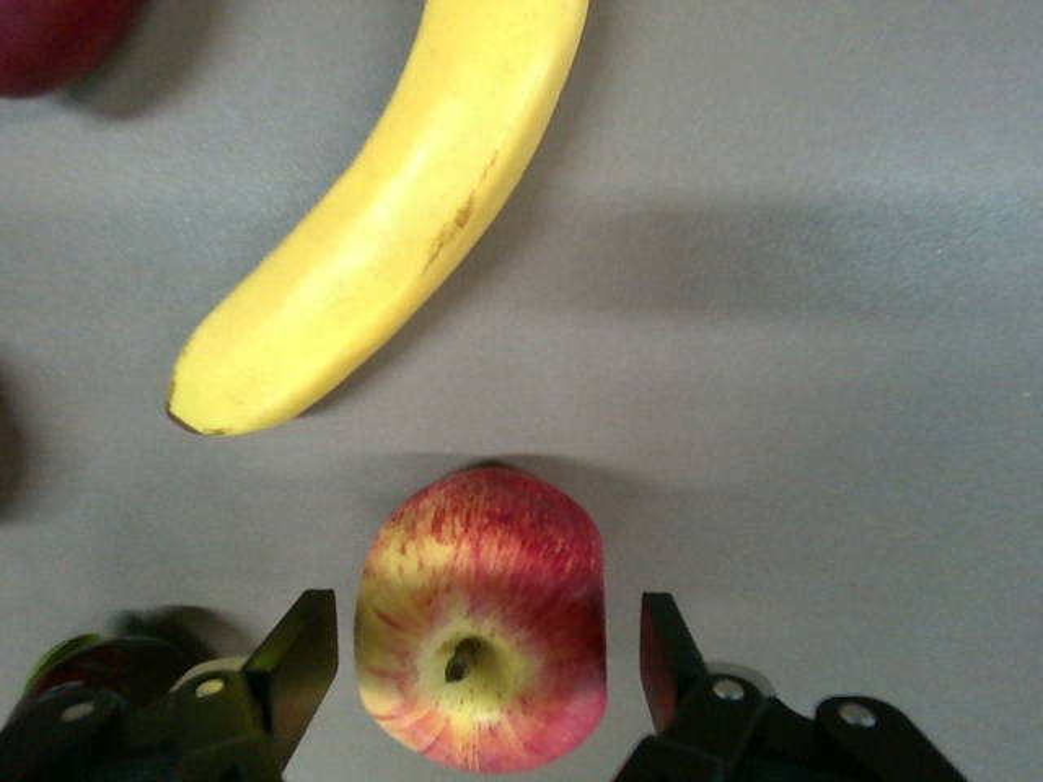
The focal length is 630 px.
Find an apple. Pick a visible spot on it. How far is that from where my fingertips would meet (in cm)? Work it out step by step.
Where the fingertips would meet: at (487, 636), depth ≈ 16.4 cm
Apple: at (479, 611), depth ≈ 14.3 cm
Forward = object depth - fingertip depth = 14.3 - 16.4 = -2.1 cm
Right of the fingertips ≈ 0.0 cm
Down from the fingertips ≈ -1.4 cm
Total distance = √(forward² + right² + down²) = √((-2.1)² + 0.0² + (-1.4)²) = 2.5 cm
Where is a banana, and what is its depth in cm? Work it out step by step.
Location: (450, 145)
Edges: (338, 180), (457, 264)
Apparent size = √((457 - 338)² + (264 - 180)²) = 146 px
Real size ≈ 3.4 cm
Depth = focal length · real size / apparent size = 630 · 3.4 / 146 = 14.7 cm
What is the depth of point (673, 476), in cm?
19.7
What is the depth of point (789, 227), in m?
0.177
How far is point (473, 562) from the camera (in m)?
0.144
